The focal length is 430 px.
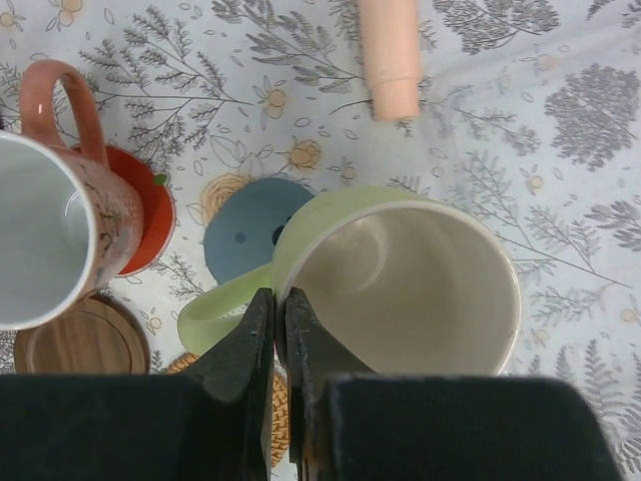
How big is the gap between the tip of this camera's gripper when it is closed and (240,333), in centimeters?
4.9

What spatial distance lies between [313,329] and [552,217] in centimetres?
23.8

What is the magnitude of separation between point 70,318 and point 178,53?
0.182 metres

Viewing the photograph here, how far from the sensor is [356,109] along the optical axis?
10.67 inches

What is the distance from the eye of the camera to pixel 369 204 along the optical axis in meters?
0.135

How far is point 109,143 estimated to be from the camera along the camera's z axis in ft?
0.863

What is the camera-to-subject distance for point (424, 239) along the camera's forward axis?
0.595 ft

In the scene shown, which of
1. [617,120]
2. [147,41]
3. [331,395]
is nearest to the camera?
[331,395]

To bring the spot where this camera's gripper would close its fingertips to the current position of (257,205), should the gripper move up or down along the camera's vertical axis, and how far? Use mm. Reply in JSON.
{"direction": "up", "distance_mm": 42}

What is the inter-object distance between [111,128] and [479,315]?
0.772 ft

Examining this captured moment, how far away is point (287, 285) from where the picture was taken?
0.420 feet

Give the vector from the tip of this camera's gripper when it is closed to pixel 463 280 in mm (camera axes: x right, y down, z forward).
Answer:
(67, -5, 18)

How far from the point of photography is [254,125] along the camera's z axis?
0.268 m

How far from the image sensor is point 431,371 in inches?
6.44

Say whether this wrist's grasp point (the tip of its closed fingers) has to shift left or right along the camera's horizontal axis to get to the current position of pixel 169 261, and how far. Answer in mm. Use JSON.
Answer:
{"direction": "left", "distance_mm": 84}

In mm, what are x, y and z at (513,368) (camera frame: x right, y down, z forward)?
(126, 84, 295)

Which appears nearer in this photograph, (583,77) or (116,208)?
(116,208)

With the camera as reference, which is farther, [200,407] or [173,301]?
[173,301]

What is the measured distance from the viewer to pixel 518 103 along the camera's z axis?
0.909ft

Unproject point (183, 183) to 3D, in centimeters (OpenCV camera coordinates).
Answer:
(-8.7, -3.6, 26.9)

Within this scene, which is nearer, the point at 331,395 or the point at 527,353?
the point at 331,395

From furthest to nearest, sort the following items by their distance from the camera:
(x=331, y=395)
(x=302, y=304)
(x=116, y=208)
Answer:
(x=116, y=208)
(x=302, y=304)
(x=331, y=395)

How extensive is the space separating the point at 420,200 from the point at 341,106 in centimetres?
15.6

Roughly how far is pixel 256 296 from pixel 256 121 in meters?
0.165

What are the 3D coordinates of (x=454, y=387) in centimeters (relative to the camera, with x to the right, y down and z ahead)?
(1.0, 1.1, 3.4)

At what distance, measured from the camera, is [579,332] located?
295 millimetres

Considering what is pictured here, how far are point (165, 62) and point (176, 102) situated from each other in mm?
25
